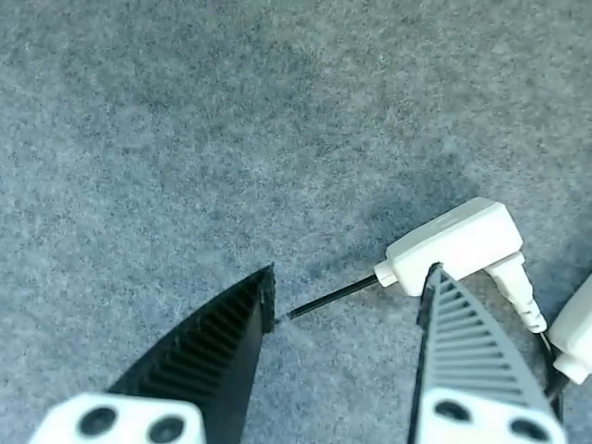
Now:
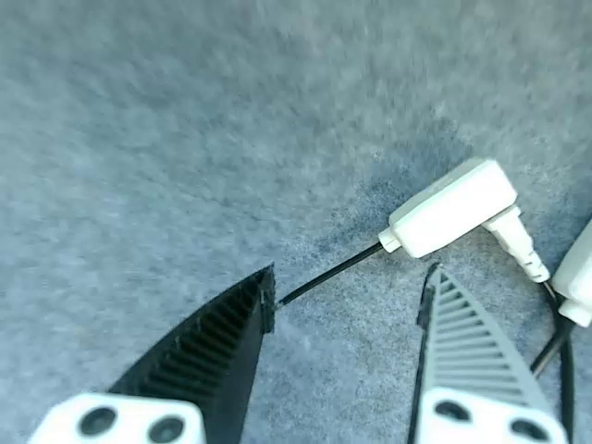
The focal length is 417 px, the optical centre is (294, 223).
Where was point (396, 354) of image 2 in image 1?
[380, 393]
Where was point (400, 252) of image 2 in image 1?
[395, 287]
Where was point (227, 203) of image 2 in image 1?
[217, 217]
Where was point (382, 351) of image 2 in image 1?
[365, 387]
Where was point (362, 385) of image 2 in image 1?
[341, 422]
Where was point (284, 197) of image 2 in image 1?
[279, 216]
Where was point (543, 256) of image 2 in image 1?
[541, 305]
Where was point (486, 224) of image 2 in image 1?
[488, 268]
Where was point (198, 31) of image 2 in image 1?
[207, 36]
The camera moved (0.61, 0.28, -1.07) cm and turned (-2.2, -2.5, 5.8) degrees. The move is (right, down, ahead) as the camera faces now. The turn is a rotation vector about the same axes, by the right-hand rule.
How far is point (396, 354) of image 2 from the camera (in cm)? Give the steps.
Same point in image 1: (380, 393)
Lens distortion: small
Without the rotation = (380, 393) rotated by (2.2, 2.5, -5.8) degrees = (414, 366)
Parallax in x = 414 - 396 = 18 px
Pixels from centre = 414 - 294 = 120 px
Depth = (focal length · move right - pixels from centre · move ahead) / parallax = (417 · 0.61 - 120 · (-1.07)) / 18 = (254.37 - (-128.4)) / 18 = 382.77 / 18 = 21.3 cm
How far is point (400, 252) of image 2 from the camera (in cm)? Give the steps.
Same point in image 1: (395, 287)
Lens distortion: small
Without the rotation = (395, 287) rotated by (2.2, 2.5, -5.8) degrees = (419, 260)
Parallax in x = 419 - 400 = 19 px
Pixels from centre = 419 - 294 = 125 px
Depth = (focal length · move right - pixels from centre · move ahead) / parallax = (417 · 0.61 - 125 · (-1.07)) / 19 = (254.37 - (-133.75)) / 19 = 388.12 / 19 = 20.4 cm
